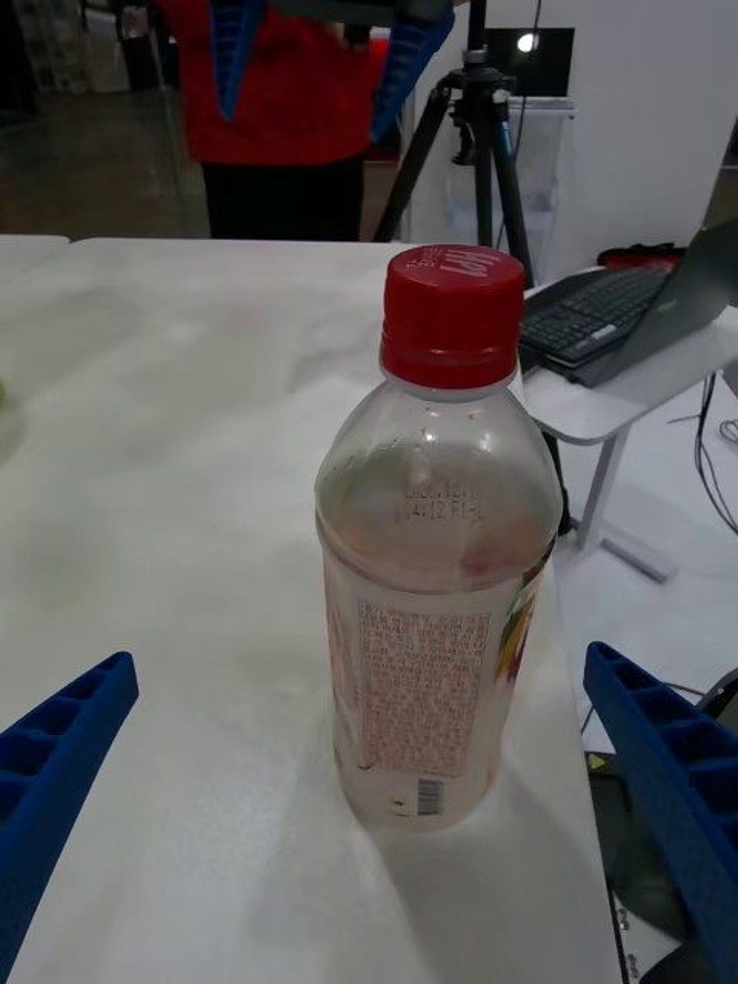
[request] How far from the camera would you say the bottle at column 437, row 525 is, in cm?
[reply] 14.0 cm.
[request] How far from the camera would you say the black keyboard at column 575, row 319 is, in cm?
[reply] 95.5 cm.
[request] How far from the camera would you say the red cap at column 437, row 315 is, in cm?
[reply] 12.3 cm.
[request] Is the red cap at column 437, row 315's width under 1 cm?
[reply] No.
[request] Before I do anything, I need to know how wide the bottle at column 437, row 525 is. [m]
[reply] 0.060 m.
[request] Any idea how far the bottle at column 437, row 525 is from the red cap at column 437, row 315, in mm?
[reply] 47 mm.
